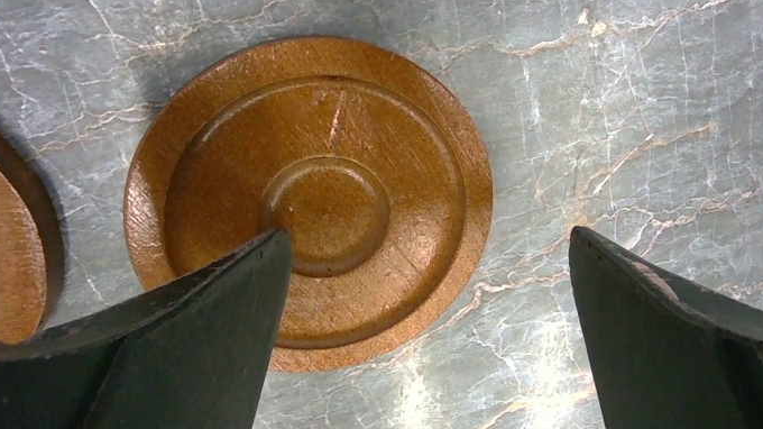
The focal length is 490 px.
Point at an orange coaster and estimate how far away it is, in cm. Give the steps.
Position in the image: (314, 143)
Opposite edges: (167, 104), (460, 290)
Apparent span = √((460 − 167)² + (290 − 104)²) = 347 px
Physical span ≈ 10.7 cm
Depth = focal length × physical span / apparent span = 490 × 10.7 / 347 = 15.1 cm
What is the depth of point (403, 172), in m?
0.15
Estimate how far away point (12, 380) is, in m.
0.05
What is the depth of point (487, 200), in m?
0.16
